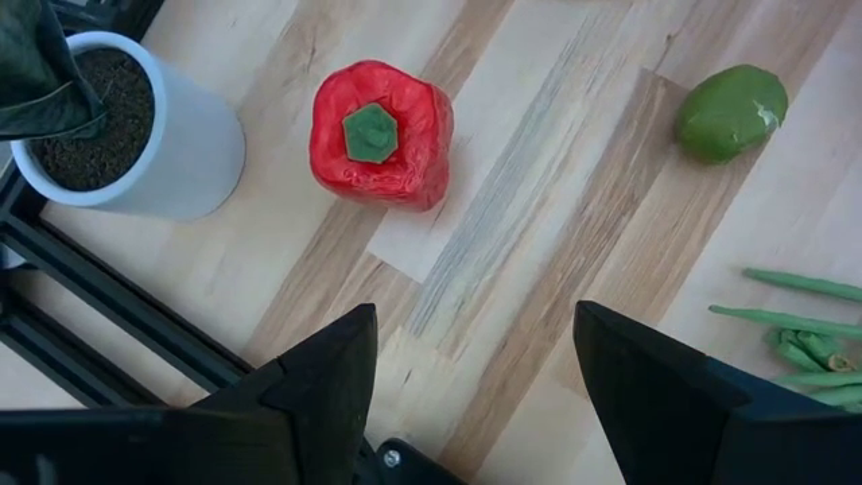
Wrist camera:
When the gripper slides sideways to push the green lime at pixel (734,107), which side of the gripper trails, right or left, from the camera's view?
[a] left
[b] right
a
If this photo were mirrored left-to-right, would the red pepper at pixel (384,123) appear on the left or right of the green lime?
[a] left
[b] right
b
